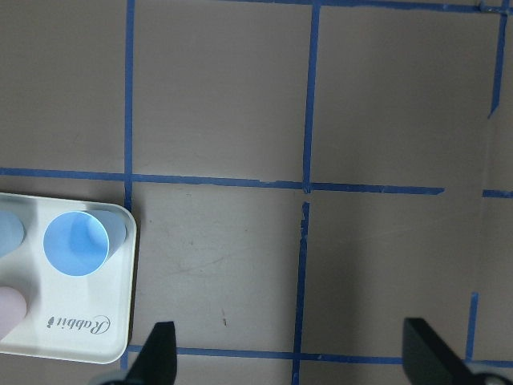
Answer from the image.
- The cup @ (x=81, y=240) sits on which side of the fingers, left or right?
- I'm going with left.
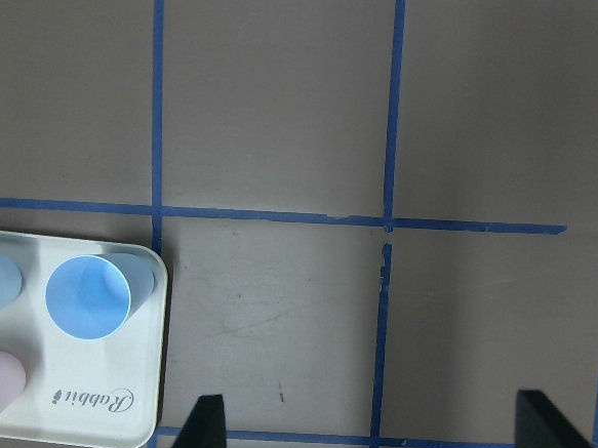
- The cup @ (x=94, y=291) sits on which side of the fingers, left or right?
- I'm going with left.
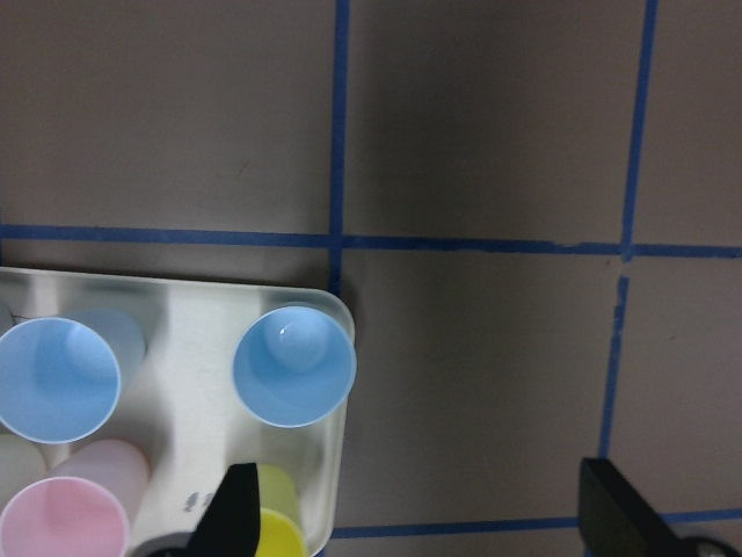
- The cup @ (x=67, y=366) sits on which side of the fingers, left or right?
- I'm going with left.
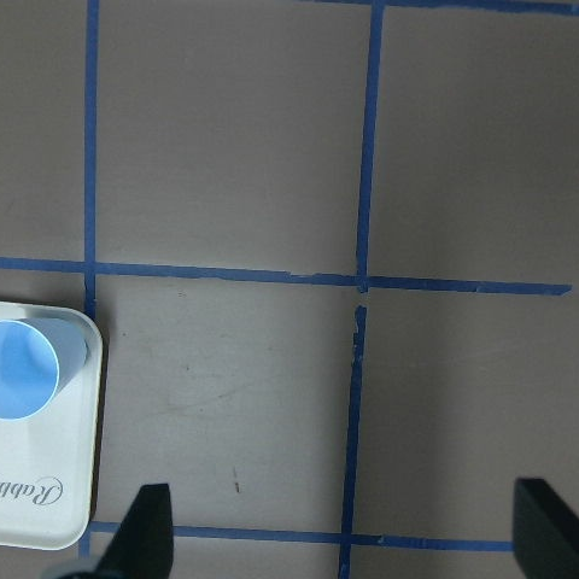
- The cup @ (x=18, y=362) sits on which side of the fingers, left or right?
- I'm going with left.
